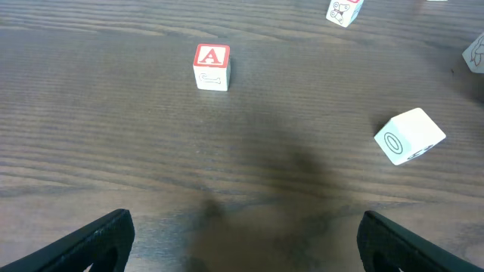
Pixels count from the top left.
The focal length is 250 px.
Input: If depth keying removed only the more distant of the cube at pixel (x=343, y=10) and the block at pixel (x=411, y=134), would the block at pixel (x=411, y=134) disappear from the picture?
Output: no
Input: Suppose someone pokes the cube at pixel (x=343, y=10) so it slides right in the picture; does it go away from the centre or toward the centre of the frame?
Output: away from the centre
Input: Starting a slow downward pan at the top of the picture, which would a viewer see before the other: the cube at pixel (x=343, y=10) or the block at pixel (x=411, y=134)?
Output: the cube
